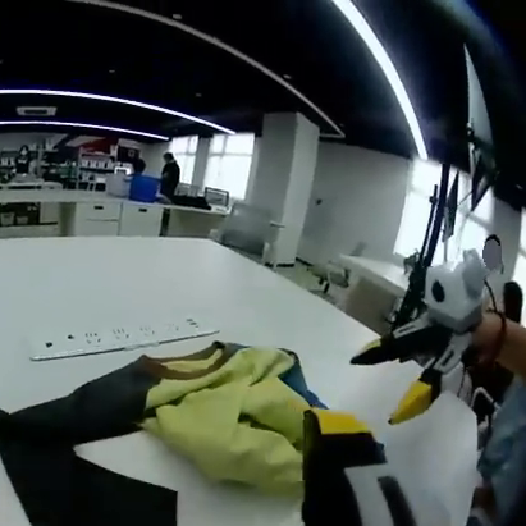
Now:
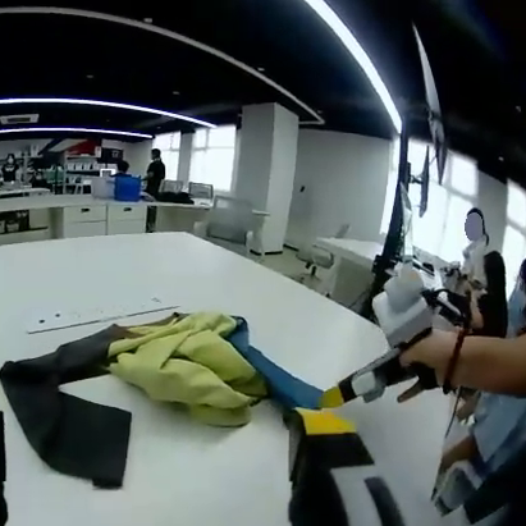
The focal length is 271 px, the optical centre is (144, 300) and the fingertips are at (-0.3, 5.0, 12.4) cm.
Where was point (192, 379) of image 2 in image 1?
[269, 456]
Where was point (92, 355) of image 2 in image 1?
[122, 405]
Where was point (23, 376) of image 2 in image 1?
[26, 435]
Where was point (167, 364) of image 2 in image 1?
[237, 434]
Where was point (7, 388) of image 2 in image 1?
[2, 447]
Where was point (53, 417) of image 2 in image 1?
[69, 498]
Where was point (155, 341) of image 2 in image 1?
[209, 391]
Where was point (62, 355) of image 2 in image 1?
[80, 401]
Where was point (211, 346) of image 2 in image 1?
[284, 403]
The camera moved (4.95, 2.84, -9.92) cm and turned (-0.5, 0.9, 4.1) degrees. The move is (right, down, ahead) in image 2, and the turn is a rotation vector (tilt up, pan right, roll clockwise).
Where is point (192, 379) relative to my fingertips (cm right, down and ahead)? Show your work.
Same point in image 1: (269, 456)
Lens distortion: too large to triangulate
Estimated depth ≈ 26.4 cm
Right of the camera ≈ 4.9 cm
Down from the camera ≈ 8.0 cm
Offset = (right, down, depth) - fingertips = (4.9, 8.0, 26.4) - (-0.3, 5.0, 12.4) = (5.2, 3.0, 14.0) cm
Between the fingers? no
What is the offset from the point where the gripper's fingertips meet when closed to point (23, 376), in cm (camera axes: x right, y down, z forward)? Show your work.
Same point in image 1: (26, 435)
Lens distortion: too large to triangulate
Estimated depth ≈ 29.7 cm
Right of the camera ≈ -14.7 cm
Down from the camera ≈ 9.3 cm
Offset = (right, down, depth) - fingertips = (-14.7, 9.3, 29.7) - (-0.3, 5.0, 12.4) = (-14.4, 4.3, 17.3) cm
Between the fingers? no
